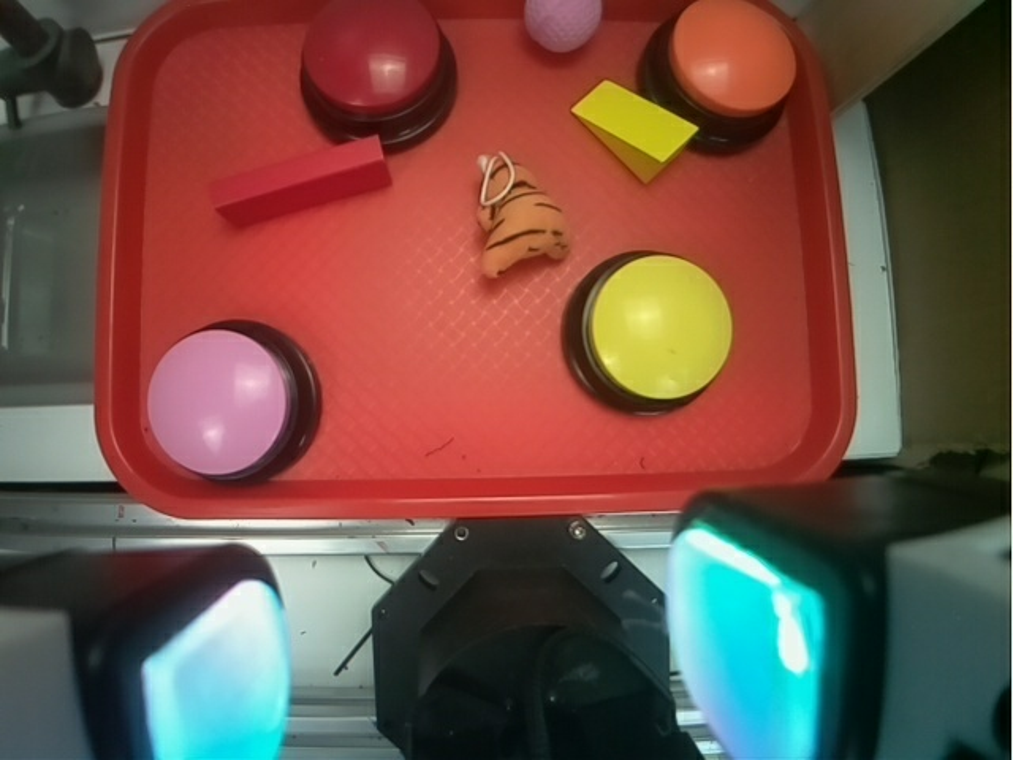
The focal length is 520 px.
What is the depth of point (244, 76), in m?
0.29
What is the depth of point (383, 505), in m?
0.27
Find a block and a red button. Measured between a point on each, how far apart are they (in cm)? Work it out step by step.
Block: at (301, 178), depth: about 26.7 cm
Red button: at (379, 64), depth: about 26.2 cm
Offset in the image plane: about 7.1 cm
Depth offset = 26.7 - 26.2 = 0.5 cm
Straight-line distance = sqrt(offset in the image plane^2 + depth offset^2) = sqrt(7.1^2 + 0.5^2) = 7.1 cm
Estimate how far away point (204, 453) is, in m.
0.24
